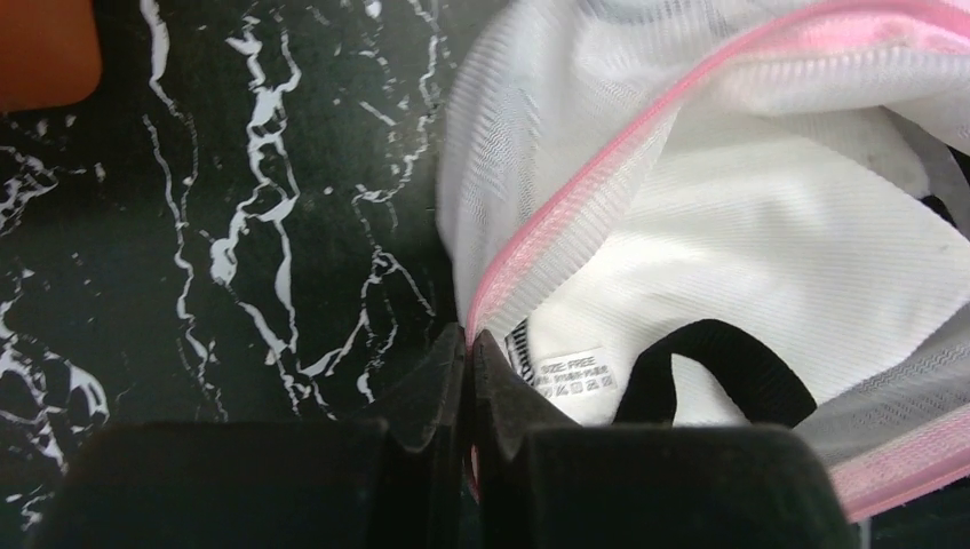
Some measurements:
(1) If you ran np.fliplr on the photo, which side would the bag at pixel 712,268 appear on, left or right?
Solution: left
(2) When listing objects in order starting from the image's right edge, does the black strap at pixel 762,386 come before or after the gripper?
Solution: before
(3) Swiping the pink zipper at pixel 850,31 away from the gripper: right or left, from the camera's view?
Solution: right
